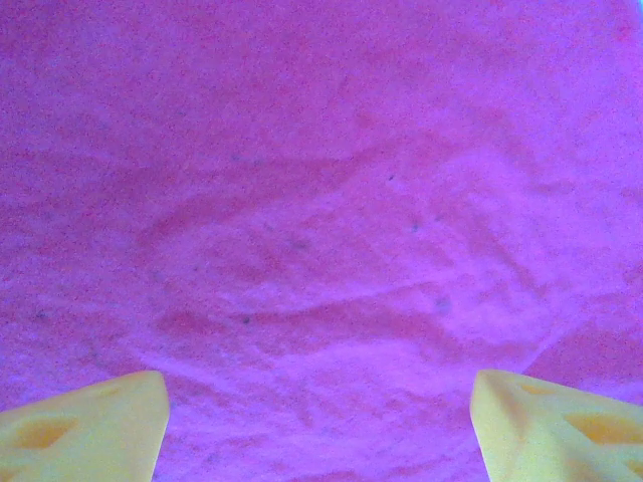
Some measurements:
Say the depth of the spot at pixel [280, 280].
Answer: The depth is 14.6 cm.
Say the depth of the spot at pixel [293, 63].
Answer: The depth is 12.3 cm.
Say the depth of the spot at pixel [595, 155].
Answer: The depth is 19.0 cm.
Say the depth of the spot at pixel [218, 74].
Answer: The depth is 11.6 cm.
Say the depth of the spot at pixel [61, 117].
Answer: The depth is 10.5 cm.
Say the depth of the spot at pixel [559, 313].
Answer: The depth is 22.0 cm.
